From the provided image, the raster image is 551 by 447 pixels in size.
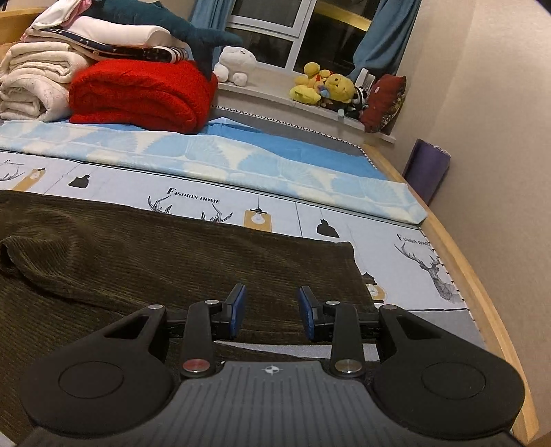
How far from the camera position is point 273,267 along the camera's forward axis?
0.455 meters

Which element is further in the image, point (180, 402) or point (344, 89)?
point (344, 89)

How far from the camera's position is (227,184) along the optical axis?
0.642m

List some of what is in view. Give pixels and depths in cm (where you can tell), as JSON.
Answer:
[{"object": "raised wrinkle", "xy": [31, 251]}, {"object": "printed sheet", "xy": [310, 220], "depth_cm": 61.0}]

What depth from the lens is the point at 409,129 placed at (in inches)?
48.81

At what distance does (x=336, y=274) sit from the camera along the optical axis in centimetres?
47.6

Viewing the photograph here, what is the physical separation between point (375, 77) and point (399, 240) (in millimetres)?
1437

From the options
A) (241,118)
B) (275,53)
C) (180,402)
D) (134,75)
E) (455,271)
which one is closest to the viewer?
(180,402)

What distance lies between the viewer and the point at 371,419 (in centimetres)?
3.8

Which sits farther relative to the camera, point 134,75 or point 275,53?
point 275,53

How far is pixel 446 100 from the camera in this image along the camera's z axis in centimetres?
109.1

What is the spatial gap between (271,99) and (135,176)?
0.929 metres

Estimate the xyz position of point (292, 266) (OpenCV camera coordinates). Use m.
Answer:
(0.038, 0.066, 0.468)

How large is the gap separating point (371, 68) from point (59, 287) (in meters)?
1.986

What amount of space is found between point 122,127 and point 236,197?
56.5cm

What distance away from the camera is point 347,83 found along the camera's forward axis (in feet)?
3.987

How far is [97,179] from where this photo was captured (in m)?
0.519

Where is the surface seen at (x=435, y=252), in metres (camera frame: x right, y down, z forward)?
(0.486, 0.065, 0.648)
